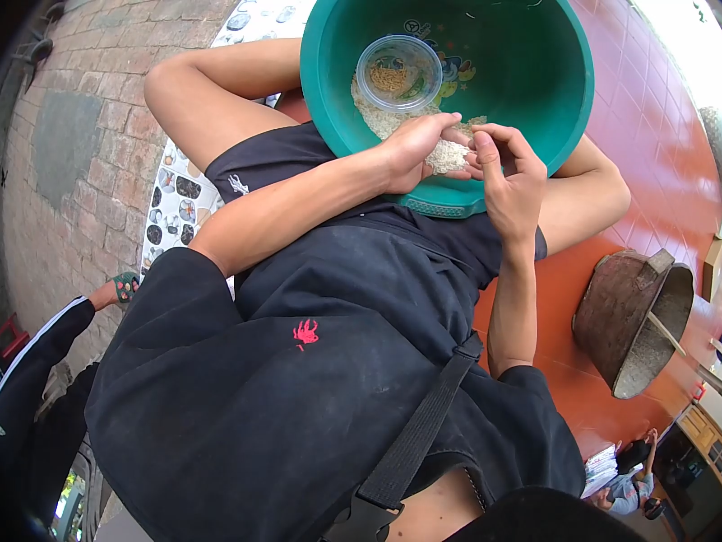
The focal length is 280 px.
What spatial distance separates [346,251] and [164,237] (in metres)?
0.610

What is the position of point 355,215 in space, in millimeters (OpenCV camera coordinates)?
(-6, -63, 312)

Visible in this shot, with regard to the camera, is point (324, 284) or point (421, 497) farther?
point (324, 284)

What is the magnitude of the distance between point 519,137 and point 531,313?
8.91 inches

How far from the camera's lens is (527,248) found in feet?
0.848

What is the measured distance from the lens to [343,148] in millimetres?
282

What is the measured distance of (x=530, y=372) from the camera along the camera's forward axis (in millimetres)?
308

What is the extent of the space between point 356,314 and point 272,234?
12.2 cm

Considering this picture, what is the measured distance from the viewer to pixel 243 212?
10.75 inches

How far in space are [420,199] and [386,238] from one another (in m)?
0.078

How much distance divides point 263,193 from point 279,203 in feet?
0.074

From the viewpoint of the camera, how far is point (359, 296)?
10.73 inches

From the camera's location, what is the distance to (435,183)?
32.6 centimetres

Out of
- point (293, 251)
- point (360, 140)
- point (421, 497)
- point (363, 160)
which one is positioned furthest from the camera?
point (360, 140)

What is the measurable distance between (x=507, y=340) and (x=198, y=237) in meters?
0.420

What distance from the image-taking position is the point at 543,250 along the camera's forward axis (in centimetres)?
35.8

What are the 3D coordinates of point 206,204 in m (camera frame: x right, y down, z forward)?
(-0.371, -0.156, 0.574)

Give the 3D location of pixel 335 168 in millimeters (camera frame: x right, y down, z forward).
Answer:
(-27, -101, 261)

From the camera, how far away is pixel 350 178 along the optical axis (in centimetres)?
26.2

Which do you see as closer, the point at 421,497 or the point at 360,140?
the point at 421,497

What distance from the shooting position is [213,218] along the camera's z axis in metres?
0.277

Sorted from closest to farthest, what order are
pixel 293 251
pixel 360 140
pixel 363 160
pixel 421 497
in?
pixel 421 497 → pixel 363 160 → pixel 293 251 → pixel 360 140
